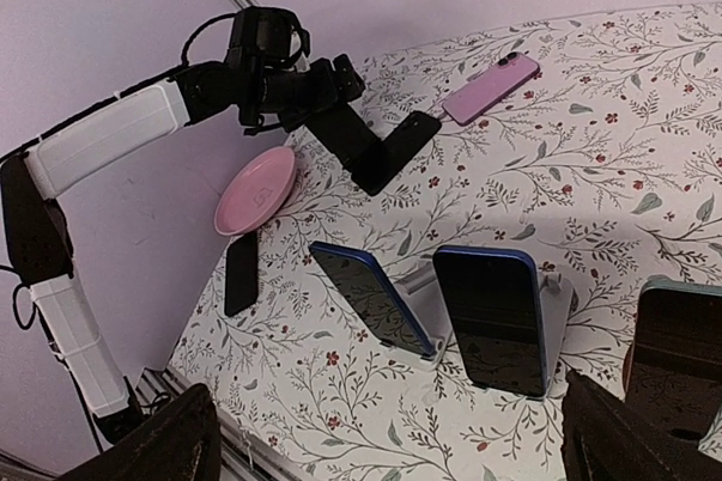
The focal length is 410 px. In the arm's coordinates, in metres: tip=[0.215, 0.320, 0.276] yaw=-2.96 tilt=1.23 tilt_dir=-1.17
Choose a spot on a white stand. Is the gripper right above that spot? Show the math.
White stand: at (435, 315)
Spot straight below the gripper: (566, 450)
Offset right in the image ≈ -0.104 m
Offset up in the image ≈ 0.156 m
Image right, in the arm's axes = (cos(yaw), sin(yaw)) = (cos(-2.96), sin(-2.96)) = (-0.984, -0.181)
Image up, in the arm's axes = (-sin(yaw), cos(yaw)) = (0.181, -0.984)
Move = offset right × image right + offset up × image up = -0.104 × (-0.984, -0.181) + 0.156 × (0.181, -0.984) = (0.131, -0.135) m
Target = tip + move = (0.215, 0.320) + (0.131, -0.135) = (0.346, 0.185) m
Length of the move = √(0.131² + (-0.135)²) = 0.188 m
Lined up (within 0.02 m)? 0.188 ≥ 0.02, so no
